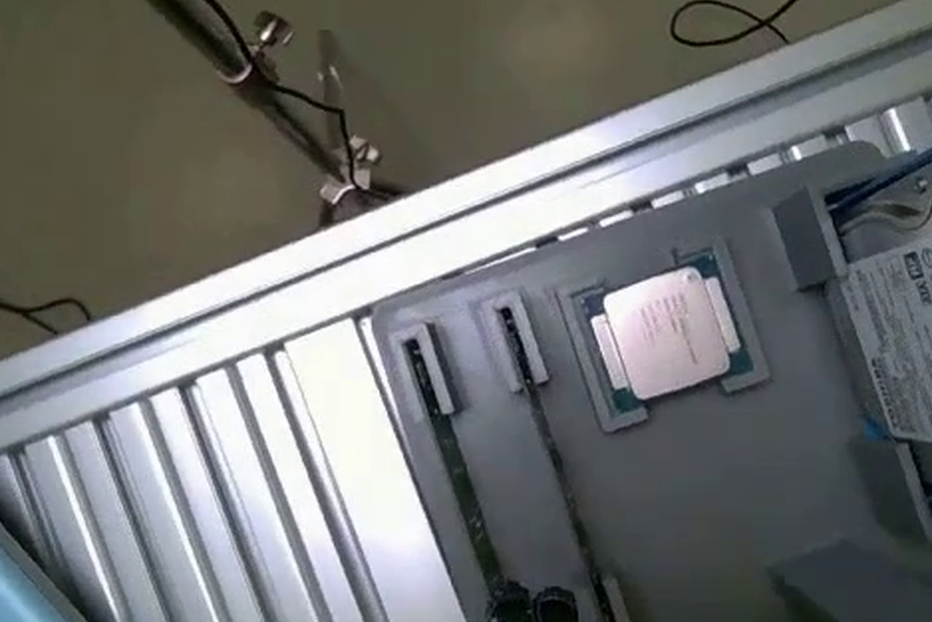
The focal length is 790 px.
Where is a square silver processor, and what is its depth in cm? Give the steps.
Location: (662, 318)
Edge pixels: (648, 279), (684, 388)
Size in the image = sqrt((684 - 648)^2 + (388 - 279)^2) = 115 px
True size: about 4.2 cm
Distance from the camera = focal length * true size / size in the image = 790 * 4.2 / 115 = 28.9 cm
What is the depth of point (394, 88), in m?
1.183
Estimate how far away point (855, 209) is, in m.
0.251
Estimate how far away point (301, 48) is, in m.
1.193
